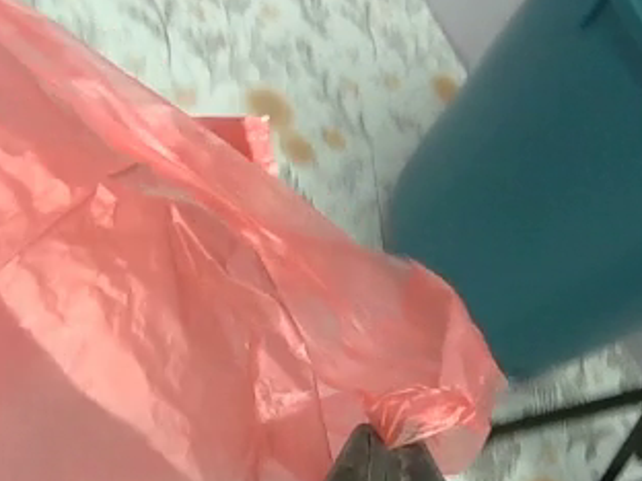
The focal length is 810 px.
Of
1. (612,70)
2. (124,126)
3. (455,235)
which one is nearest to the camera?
(124,126)

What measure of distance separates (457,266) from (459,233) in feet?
0.08

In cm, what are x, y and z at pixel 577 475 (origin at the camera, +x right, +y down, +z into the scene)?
(19.1, 17.5, 57.5)

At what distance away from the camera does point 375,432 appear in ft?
0.44

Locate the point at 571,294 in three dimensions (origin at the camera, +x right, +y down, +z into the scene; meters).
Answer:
(0.153, 0.033, 0.484)

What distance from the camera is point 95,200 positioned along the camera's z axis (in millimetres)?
210

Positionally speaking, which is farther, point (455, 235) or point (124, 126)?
point (455, 235)

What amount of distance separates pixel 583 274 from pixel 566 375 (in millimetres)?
185

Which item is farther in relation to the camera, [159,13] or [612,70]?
[159,13]

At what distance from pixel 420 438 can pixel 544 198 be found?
34.9 centimetres

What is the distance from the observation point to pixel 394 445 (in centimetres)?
12.6

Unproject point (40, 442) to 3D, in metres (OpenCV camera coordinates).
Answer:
(-0.063, 0.046, 0.184)

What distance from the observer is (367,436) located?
130mm

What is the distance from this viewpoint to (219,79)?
62.8 centimetres

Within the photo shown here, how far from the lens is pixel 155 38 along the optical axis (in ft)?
2.03

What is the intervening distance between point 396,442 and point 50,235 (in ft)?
0.37

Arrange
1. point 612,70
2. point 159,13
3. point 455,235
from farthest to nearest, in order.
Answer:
point 159,13
point 455,235
point 612,70

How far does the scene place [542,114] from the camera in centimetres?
44.1

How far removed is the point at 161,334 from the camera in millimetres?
192

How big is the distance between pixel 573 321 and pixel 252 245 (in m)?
0.36

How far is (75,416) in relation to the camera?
18.4 centimetres

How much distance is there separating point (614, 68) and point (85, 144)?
277mm
